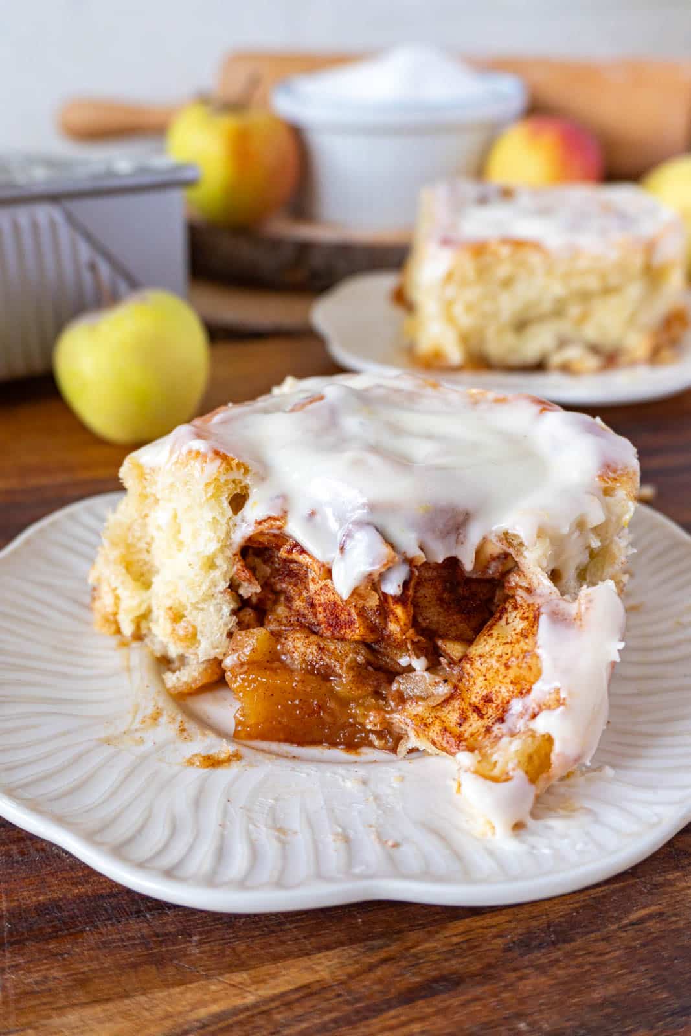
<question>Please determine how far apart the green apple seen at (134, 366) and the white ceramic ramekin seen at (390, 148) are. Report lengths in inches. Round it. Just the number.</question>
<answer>9</answer>
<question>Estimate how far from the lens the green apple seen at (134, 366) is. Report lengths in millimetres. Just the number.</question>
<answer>606</answer>
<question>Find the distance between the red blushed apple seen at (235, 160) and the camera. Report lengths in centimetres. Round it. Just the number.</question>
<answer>76</answer>
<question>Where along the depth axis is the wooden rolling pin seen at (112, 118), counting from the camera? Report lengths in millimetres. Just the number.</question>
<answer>863</answer>
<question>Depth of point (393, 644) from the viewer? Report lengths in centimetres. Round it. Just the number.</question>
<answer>48</answer>
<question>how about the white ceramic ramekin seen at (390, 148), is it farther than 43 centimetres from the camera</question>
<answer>yes</answer>
